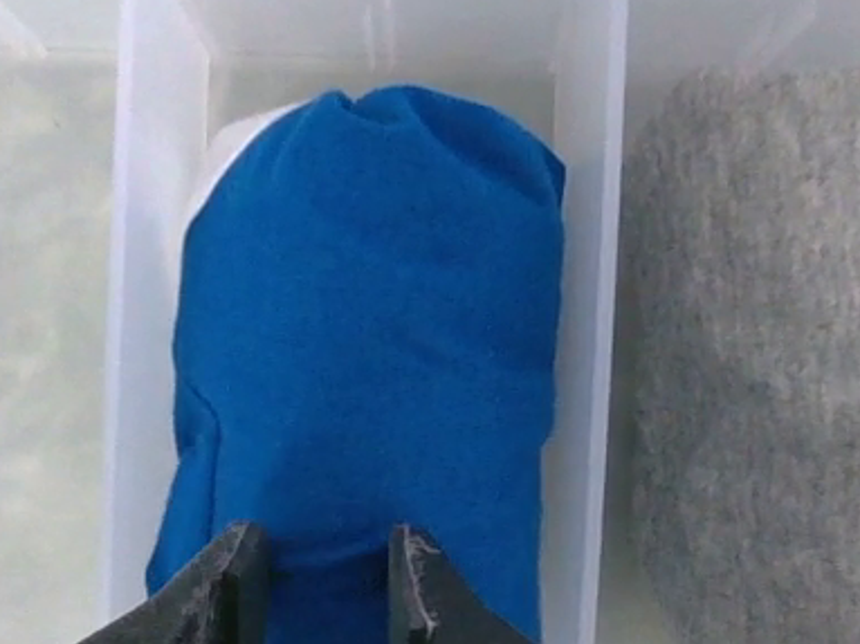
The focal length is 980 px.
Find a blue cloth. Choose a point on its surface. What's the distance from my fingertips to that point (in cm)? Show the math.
Where the fingertips would meet: pixel (327, 546), depth ~ 14.9 cm
Blue cloth: pixel (371, 243), depth ~ 15.0 cm
Ahead = object depth - fingertip depth = 15.0 - 14.9 = 0.1 cm
Right of the fingertips ~ 0.7 cm
Down from the fingertips ~ -4.7 cm
Total distance = sqrt(ahead**2 + right**2 + down**2) = sqrt(0.1**2 + 0.7**2 + (-4.7)**2) = 4.8 cm
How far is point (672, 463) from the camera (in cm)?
16.2
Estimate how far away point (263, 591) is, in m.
0.144
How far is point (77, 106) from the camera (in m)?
0.201
